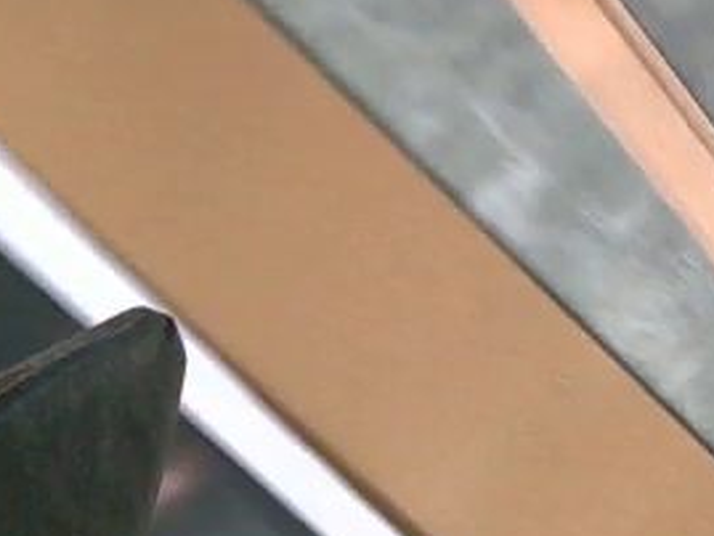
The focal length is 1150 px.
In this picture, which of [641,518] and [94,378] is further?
[641,518]

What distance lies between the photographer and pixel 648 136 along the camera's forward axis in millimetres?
272

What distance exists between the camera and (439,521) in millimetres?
307

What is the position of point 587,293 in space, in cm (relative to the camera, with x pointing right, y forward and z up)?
(5.9, 28.8, -0.6)

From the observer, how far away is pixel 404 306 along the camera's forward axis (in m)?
0.289

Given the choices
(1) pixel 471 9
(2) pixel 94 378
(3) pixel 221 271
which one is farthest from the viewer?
(3) pixel 221 271

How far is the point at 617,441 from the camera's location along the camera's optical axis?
0.977 ft

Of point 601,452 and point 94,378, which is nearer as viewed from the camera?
point 94,378

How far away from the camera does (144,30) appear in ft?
0.886

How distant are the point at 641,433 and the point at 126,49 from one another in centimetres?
16.0

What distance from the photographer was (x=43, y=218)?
285mm

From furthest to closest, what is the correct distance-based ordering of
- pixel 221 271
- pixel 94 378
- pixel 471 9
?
pixel 221 271, pixel 471 9, pixel 94 378

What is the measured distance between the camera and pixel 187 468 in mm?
306

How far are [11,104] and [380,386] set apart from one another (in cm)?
11.0

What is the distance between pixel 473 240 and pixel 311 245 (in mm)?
39

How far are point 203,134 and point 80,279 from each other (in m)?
0.047

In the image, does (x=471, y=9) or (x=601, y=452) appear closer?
(x=471, y=9)

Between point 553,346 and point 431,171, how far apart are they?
0.055 meters

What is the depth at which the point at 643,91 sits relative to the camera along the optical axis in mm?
269

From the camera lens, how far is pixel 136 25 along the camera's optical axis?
0.270 m

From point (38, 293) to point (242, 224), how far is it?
0.052m

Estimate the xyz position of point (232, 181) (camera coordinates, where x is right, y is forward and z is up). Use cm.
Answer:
(-2.8, 28.0, 2.1)

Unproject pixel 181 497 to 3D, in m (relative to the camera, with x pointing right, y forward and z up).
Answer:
(-0.043, 0.309, -0.059)
